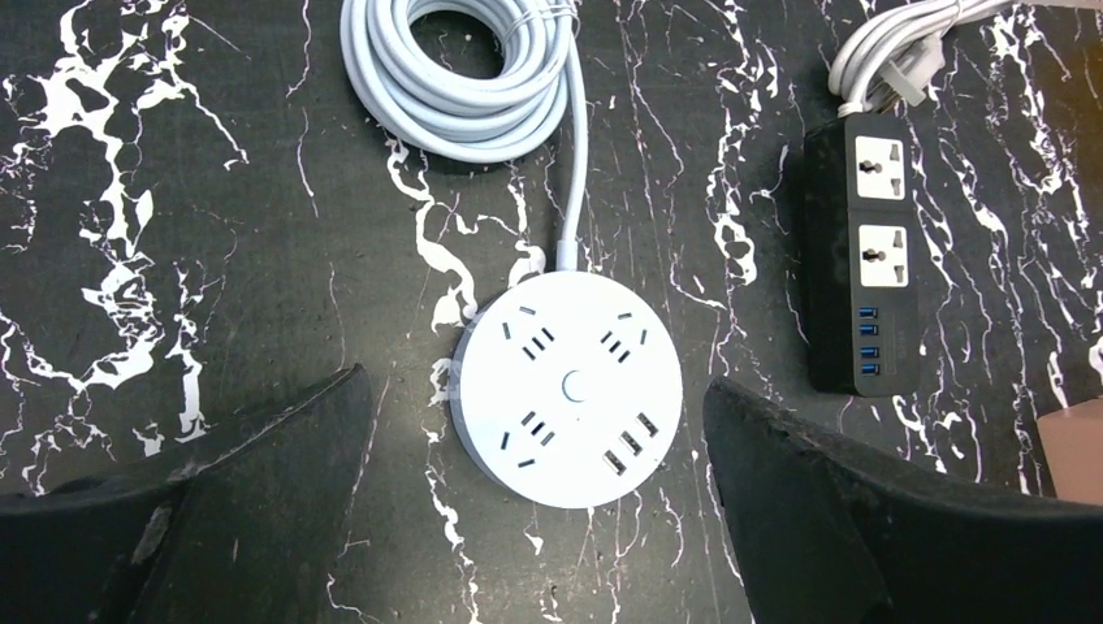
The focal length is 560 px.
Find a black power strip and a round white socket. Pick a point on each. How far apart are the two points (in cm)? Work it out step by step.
Black power strip: pixel (860, 233), depth ~ 30.6 cm
Round white socket: pixel (565, 380), depth ~ 25.5 cm
Gap across the image ~ 18.0 cm
Depth gap = 30.6 - 25.5 = 5.1 cm
Distance = sqrt(gap across the image**2 + depth gap**2) = sqrt(18.0**2 + 5.1**2) = 18.7 cm
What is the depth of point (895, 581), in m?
0.068
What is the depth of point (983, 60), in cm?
42.2
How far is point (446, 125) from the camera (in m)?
0.258
